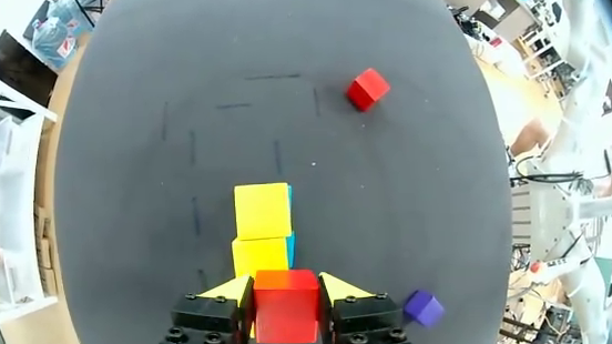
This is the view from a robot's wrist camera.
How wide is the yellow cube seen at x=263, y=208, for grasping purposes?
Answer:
I'd put it at 30 millimetres.
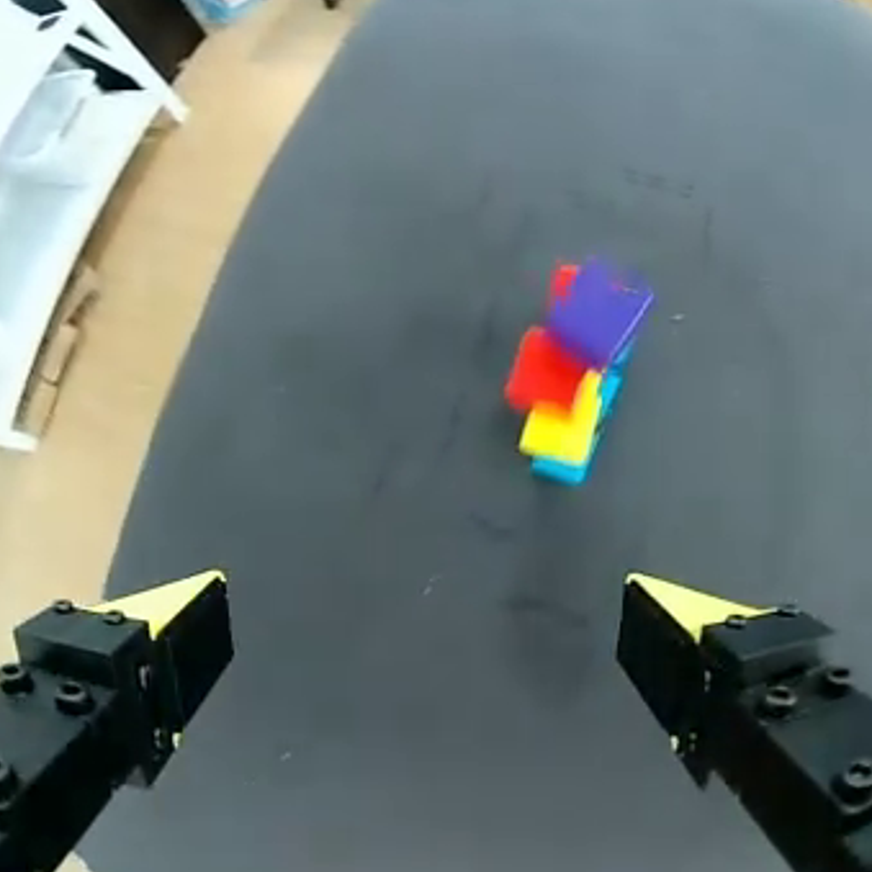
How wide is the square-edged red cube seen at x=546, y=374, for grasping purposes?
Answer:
I'd put it at 28 millimetres.
